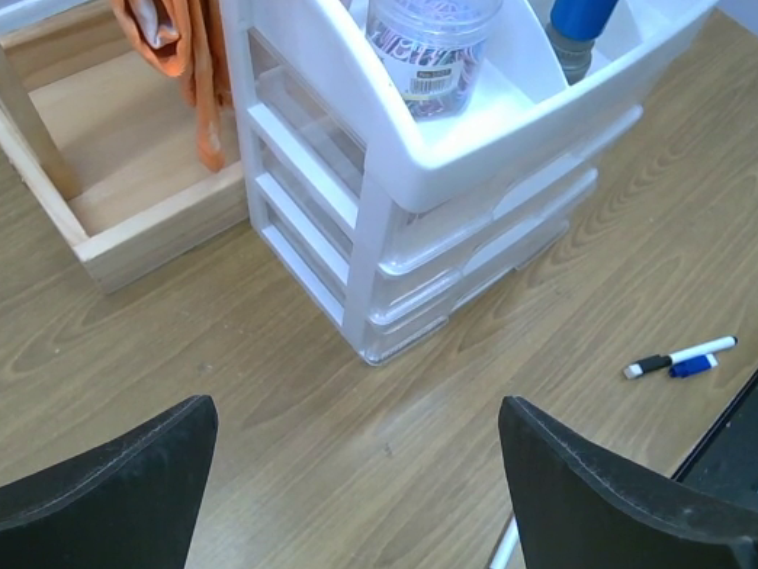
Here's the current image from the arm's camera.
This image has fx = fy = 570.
If the photo were rotated 90 degrees clockwise, which would be further right: the blue cap at (571, 15) or the white pen at (652, 363)?
The blue cap.
Is the horizontal gap from the white pen at (652, 363) to the right edge bigger than half the image width?
No.
To reach the blue cap at (571, 15) from the image centre, should the gripper move away from or towards the image's left edge?
Away from.
